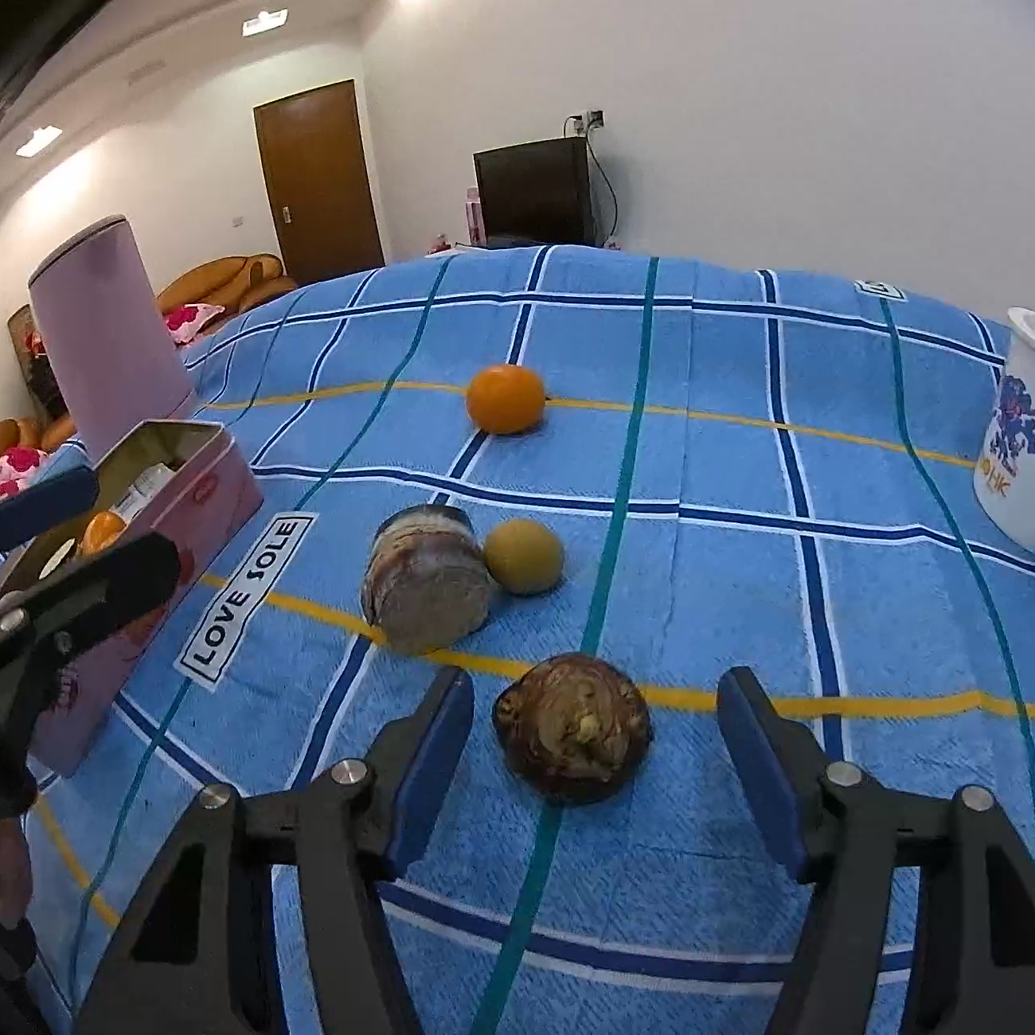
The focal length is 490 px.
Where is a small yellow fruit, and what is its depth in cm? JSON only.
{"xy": [522, 551], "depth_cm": 16.0}
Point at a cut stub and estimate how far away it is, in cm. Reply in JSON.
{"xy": [571, 724], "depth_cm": 11.3}
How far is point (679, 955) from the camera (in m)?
0.085
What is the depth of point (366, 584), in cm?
14.3
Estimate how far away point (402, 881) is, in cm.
10.2
